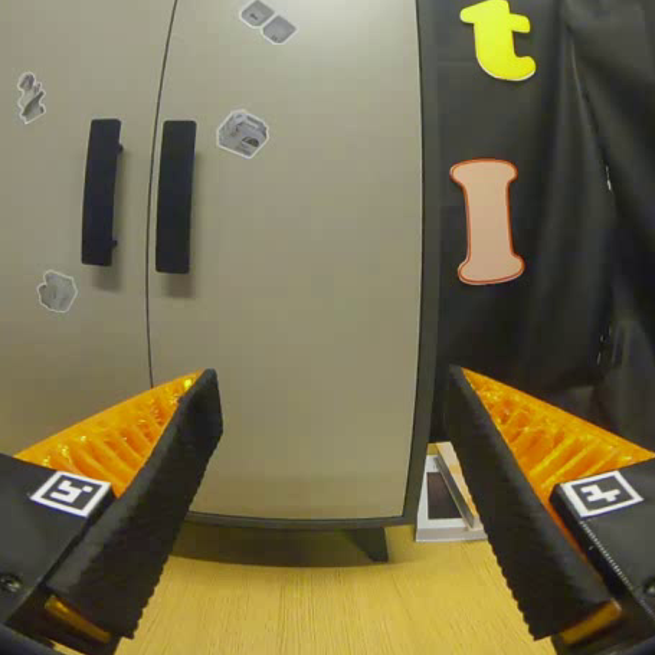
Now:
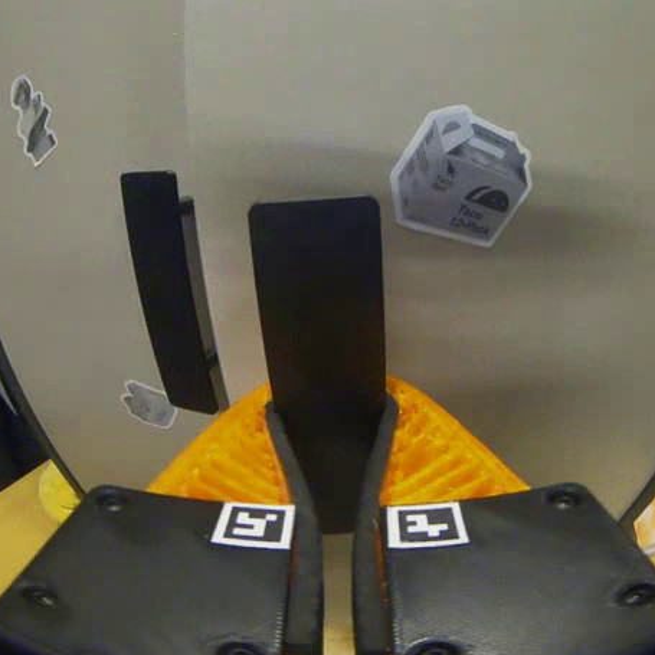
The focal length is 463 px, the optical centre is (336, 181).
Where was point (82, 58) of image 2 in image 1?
[68, 65]
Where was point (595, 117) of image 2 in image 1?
[310, 111]
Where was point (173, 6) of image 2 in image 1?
[125, 47]
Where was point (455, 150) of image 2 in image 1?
[239, 119]
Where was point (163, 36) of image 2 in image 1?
[116, 61]
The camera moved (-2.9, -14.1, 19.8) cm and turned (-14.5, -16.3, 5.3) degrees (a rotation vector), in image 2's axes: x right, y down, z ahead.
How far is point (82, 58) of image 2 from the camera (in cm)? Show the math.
In image 1: (68, 65)
Lens distortion: too large to triangulate
Estimated depth ≈ 22.4 cm
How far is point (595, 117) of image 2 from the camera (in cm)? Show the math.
In image 1: (310, 111)
Lens distortion: too large to triangulate
Estimated depth ≈ 16.6 cm
